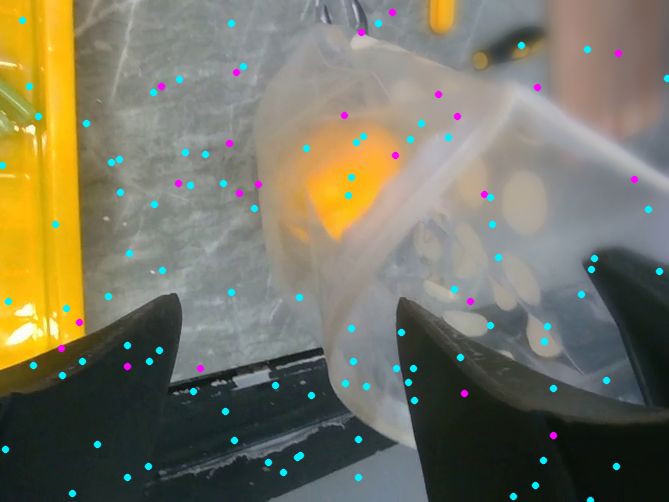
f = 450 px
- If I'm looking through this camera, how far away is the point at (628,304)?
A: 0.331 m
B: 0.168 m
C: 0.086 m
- B: 0.168 m
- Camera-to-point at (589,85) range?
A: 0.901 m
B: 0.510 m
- B: 0.510 m
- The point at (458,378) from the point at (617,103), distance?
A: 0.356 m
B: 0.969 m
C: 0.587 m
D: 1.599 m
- C: 0.587 m
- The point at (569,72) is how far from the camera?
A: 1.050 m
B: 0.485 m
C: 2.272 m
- B: 0.485 m
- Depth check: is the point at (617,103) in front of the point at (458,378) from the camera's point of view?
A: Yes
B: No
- B: No
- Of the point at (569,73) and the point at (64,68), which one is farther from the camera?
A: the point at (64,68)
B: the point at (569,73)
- B: the point at (569,73)
